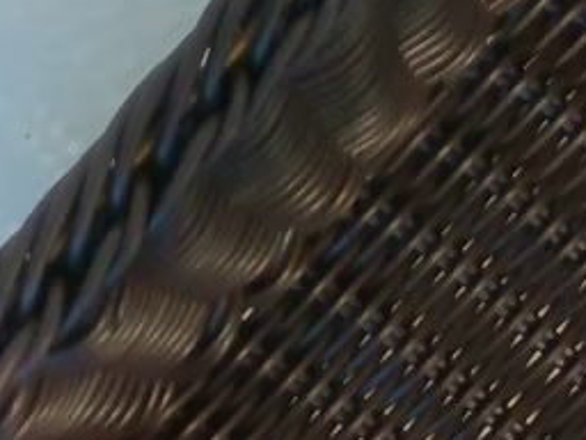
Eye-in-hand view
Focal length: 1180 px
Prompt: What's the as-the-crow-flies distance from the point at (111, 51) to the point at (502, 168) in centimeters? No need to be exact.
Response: 10

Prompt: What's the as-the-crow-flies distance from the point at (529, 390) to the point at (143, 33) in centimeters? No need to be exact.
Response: 12

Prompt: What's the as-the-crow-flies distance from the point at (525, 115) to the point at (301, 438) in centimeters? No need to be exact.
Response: 9

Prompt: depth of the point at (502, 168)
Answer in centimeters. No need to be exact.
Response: 28

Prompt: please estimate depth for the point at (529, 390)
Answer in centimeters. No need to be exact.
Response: 28

